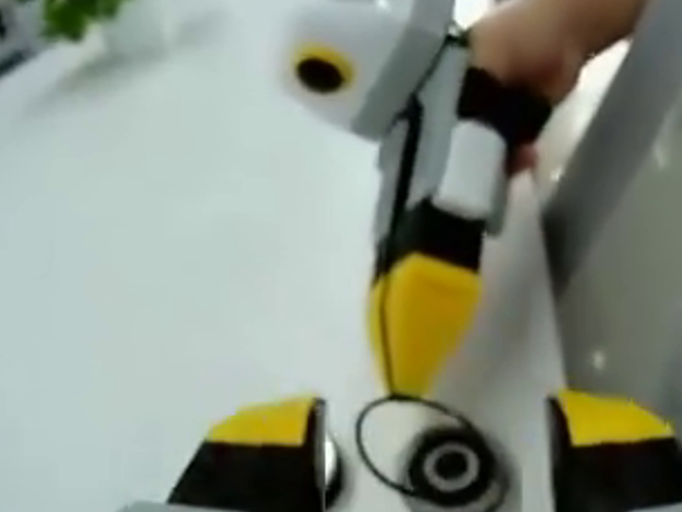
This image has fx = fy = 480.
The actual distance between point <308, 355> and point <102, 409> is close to 120 mm.
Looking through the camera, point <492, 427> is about 187 mm away.
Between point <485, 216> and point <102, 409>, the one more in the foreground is point <485, 216>.
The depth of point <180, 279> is 292 mm.
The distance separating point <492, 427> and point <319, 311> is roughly 109 mm.
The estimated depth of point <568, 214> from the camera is 267 mm.
